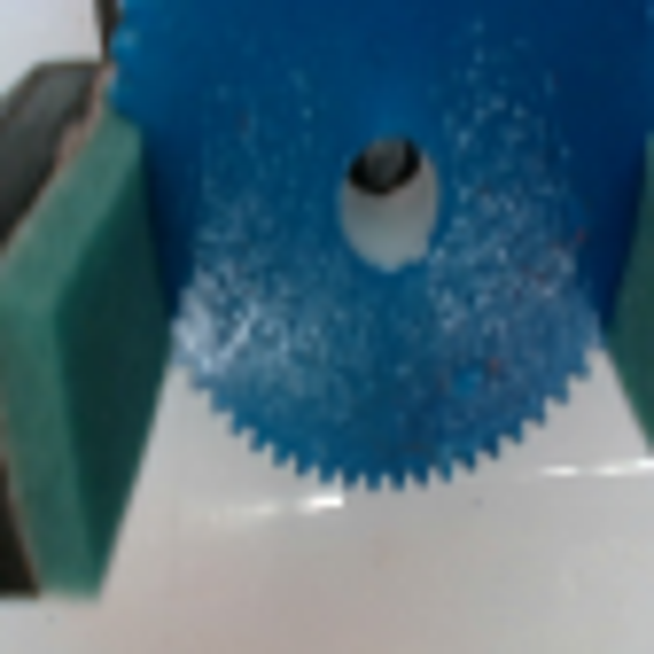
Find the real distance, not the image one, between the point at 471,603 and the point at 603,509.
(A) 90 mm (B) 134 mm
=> (A)
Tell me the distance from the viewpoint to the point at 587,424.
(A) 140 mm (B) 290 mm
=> (B)
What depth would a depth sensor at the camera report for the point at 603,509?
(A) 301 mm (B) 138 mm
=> (A)
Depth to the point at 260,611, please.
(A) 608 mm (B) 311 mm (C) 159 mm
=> (B)
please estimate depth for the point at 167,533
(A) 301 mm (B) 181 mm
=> (A)
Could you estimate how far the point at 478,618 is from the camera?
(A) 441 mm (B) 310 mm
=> (B)
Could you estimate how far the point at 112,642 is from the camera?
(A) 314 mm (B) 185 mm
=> (A)
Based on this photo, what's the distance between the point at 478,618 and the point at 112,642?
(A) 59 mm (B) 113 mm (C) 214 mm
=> (C)
